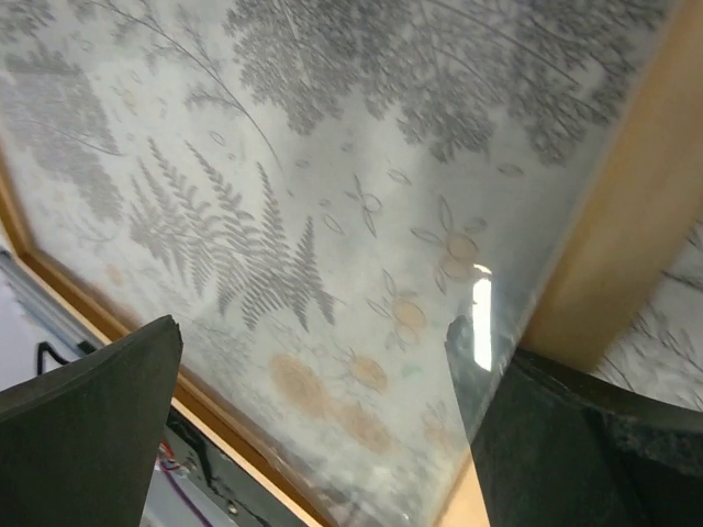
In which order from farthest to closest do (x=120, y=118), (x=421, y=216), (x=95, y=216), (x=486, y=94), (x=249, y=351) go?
(x=95, y=216), (x=249, y=351), (x=120, y=118), (x=421, y=216), (x=486, y=94)

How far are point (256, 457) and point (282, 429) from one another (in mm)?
44

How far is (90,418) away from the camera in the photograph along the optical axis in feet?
0.287

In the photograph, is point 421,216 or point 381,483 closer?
point 421,216

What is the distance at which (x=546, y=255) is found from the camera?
0.127m

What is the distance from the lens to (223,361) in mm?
284

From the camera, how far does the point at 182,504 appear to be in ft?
1.756

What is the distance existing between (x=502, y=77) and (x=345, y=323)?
4.38 inches

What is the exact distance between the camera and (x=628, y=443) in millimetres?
66

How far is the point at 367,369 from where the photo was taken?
19.9 centimetres

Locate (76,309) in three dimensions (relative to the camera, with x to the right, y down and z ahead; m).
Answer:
(-0.221, 0.037, 0.363)

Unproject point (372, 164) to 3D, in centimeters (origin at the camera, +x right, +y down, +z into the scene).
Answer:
(0.6, -3.0, 14.6)

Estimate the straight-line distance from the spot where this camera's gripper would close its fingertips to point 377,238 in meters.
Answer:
0.037

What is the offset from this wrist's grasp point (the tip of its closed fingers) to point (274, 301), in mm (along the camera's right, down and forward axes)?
(-24, -3, 68)

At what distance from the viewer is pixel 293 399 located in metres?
0.251

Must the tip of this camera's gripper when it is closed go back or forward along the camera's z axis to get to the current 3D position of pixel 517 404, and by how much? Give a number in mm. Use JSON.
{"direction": "back", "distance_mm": 48}

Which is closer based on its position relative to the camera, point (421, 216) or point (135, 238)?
point (421, 216)

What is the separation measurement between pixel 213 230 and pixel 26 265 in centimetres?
28.4

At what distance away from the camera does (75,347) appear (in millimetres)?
517

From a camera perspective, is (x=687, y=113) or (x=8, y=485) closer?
(x=8, y=485)

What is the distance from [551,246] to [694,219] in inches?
1.18

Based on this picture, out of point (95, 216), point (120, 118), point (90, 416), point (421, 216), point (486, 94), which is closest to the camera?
point (90, 416)

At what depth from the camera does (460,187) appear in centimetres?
13.2

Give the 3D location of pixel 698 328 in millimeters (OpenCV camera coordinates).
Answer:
(79, 15, 114)

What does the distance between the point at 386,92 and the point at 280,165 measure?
0.175 ft

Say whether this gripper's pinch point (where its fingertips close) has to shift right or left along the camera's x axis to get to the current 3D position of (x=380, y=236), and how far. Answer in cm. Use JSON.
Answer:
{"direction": "right", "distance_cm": 2.2}

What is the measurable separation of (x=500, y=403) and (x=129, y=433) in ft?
0.281
